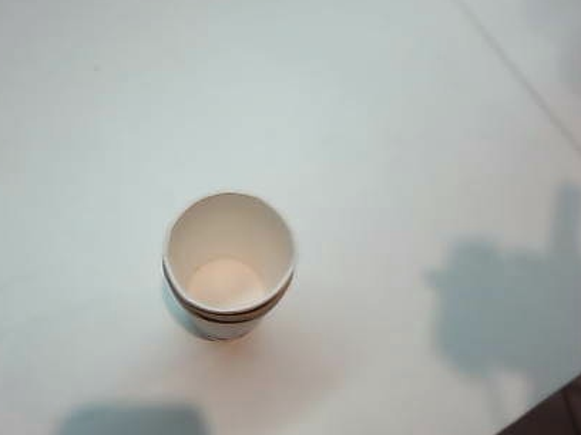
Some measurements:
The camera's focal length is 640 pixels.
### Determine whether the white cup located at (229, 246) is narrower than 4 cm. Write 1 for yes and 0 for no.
0

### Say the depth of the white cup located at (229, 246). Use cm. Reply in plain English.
42.1 cm, roughly.

